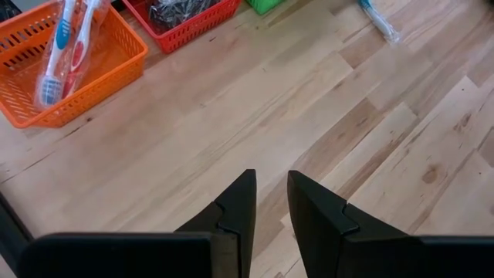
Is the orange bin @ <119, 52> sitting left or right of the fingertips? left
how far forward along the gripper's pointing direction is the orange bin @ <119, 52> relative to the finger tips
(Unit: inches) 9.8
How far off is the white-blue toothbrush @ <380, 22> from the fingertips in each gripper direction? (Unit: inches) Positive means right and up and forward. (+8.4, +4.0, +14.7)
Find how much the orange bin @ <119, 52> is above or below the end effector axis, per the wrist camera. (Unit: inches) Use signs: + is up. +2.1
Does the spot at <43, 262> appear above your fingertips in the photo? no
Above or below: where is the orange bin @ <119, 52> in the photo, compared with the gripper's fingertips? above
